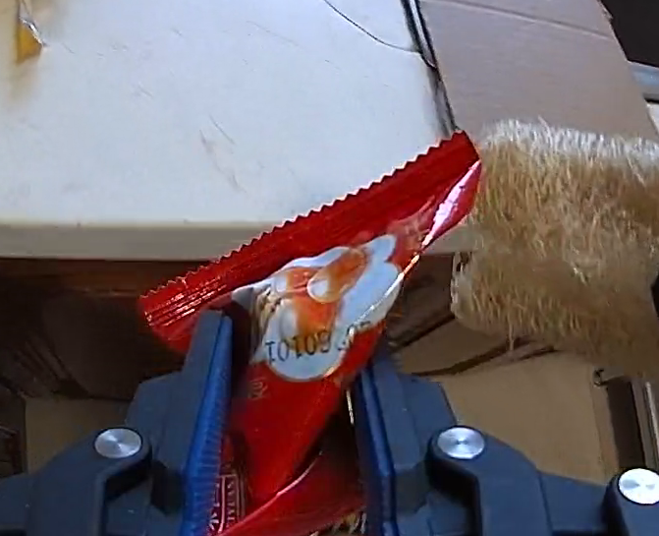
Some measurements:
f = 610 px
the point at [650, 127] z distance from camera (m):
0.338
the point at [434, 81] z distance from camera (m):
0.305
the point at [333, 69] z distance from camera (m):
0.289
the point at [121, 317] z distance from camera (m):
0.417
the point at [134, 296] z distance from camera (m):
0.365
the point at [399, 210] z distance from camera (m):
0.113
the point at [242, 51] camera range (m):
0.278
